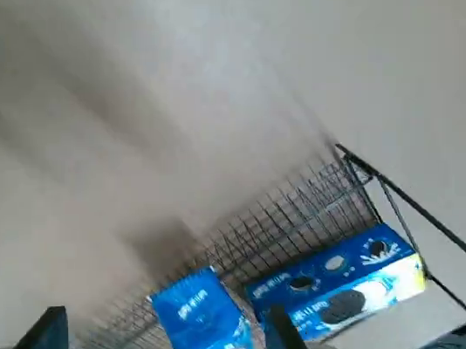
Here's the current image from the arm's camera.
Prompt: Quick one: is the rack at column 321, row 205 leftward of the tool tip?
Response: No.

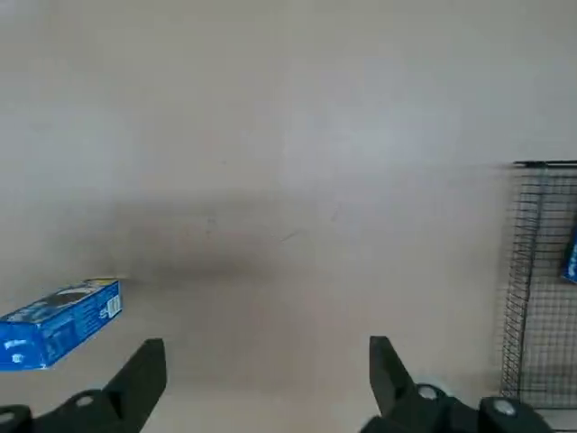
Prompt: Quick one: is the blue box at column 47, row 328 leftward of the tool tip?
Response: Yes.

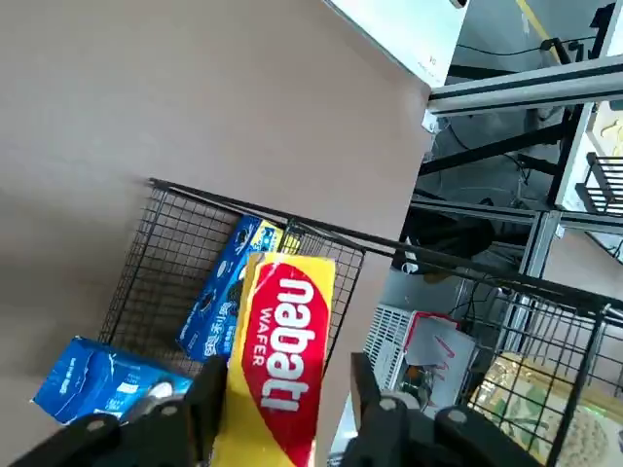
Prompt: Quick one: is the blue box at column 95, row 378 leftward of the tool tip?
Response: Yes.

